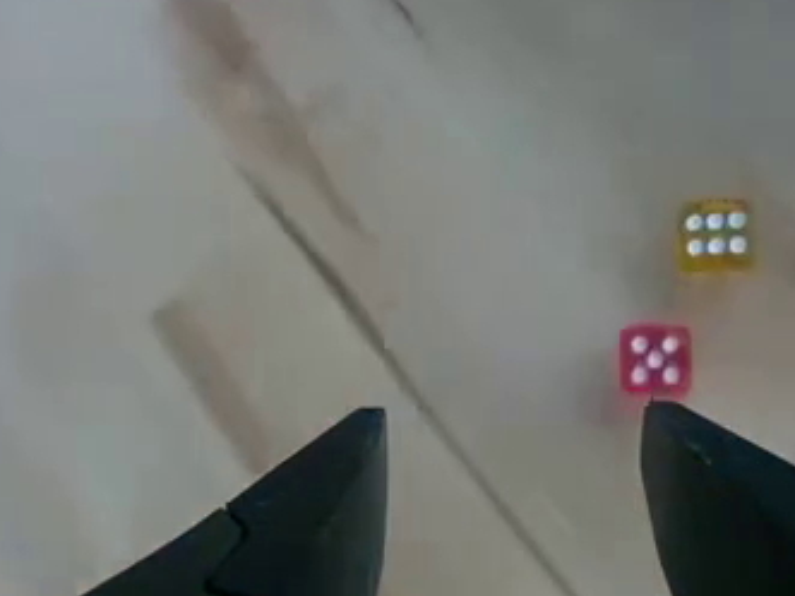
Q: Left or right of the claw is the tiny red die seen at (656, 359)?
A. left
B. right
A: B
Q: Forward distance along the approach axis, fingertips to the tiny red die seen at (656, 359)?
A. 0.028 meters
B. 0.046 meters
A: B
